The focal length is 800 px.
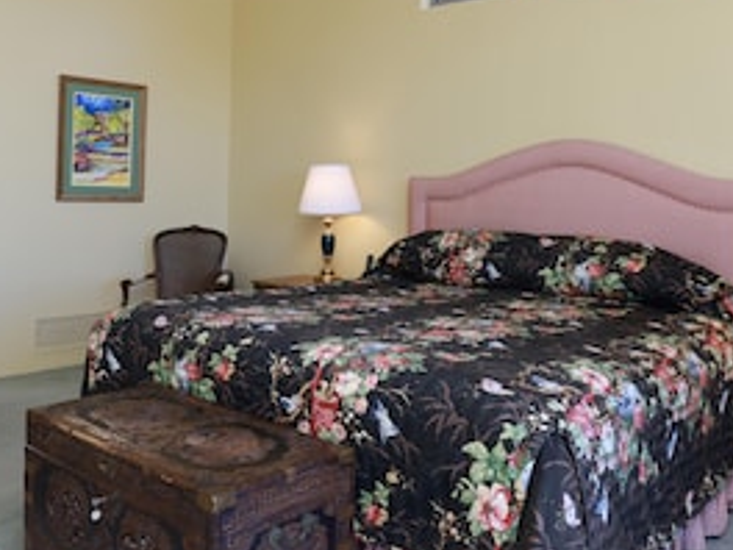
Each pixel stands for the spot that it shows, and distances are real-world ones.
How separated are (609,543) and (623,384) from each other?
40 centimetres

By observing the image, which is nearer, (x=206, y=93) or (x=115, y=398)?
(x=115, y=398)

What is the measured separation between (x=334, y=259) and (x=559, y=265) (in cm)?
199

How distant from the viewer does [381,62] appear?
4.88 meters

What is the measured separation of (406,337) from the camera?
8.53ft

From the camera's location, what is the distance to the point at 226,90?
5831 mm

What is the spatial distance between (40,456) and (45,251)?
300cm

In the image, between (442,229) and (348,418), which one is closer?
(348,418)

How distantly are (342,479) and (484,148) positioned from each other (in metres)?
2.73

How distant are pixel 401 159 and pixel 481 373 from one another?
9.39 ft

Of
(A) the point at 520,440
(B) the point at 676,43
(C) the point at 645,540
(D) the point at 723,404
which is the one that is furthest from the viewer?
(B) the point at 676,43

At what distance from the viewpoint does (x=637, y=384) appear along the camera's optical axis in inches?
89.6

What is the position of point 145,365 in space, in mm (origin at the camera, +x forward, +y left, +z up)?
(2820, 763, -301)

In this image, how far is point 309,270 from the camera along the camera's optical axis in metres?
5.47

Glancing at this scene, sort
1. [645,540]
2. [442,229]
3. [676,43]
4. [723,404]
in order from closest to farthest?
[645,540] < [723,404] < [676,43] < [442,229]

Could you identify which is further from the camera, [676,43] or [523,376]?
[676,43]

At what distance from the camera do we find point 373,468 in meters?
2.16

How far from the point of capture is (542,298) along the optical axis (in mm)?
3526

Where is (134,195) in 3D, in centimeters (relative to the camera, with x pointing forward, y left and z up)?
(539, 157, 55)

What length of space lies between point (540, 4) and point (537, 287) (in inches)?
61.5

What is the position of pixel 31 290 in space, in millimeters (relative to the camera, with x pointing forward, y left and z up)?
(4970, 2060, -78)

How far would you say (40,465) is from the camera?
2.30 metres

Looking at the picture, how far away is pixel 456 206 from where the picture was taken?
4.48 metres
